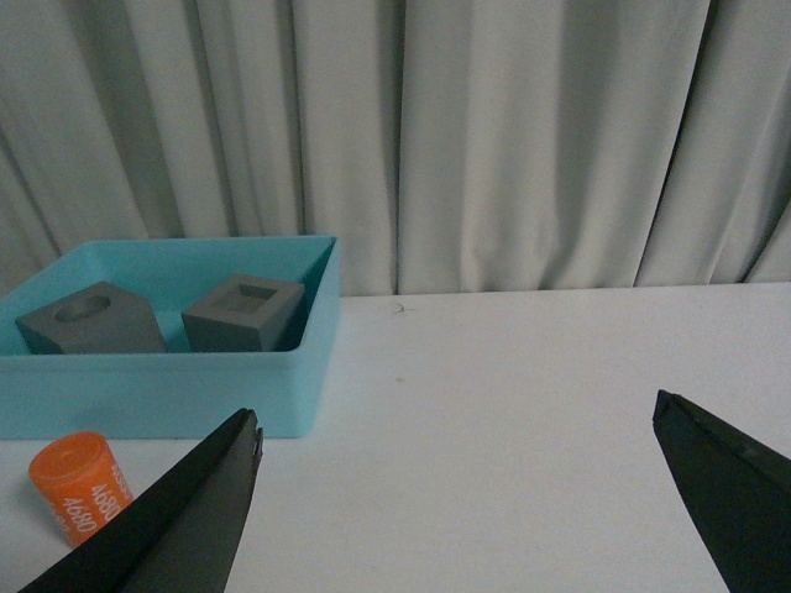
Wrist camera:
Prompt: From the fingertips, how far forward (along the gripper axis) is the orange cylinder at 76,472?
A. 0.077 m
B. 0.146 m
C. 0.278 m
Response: B

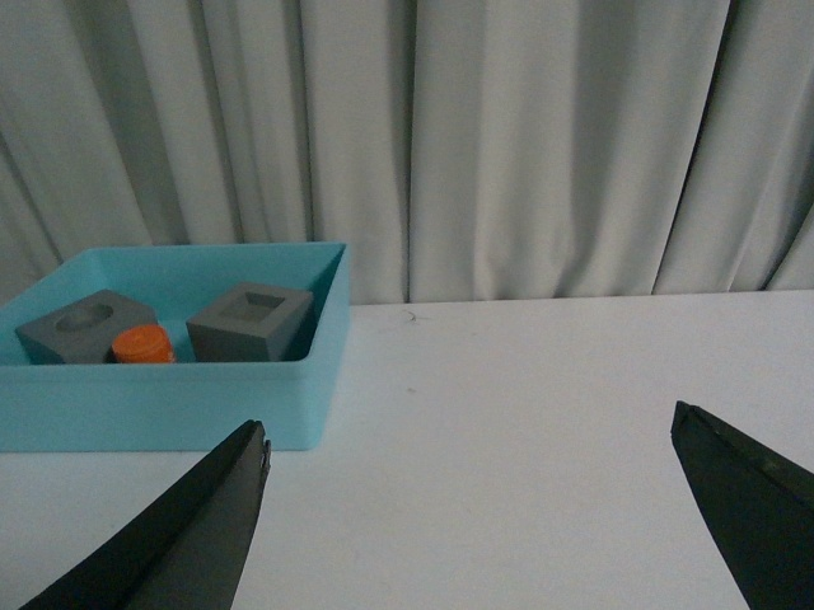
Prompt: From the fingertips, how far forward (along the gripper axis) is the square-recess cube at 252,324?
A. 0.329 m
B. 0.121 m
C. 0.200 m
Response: A

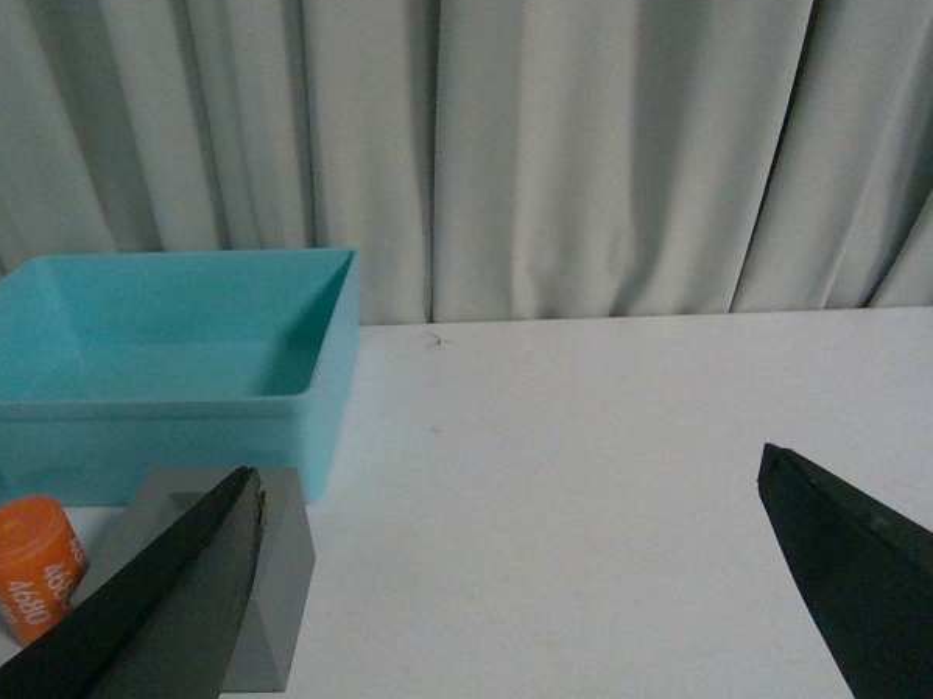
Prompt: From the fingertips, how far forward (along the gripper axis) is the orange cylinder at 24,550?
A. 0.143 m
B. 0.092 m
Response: A

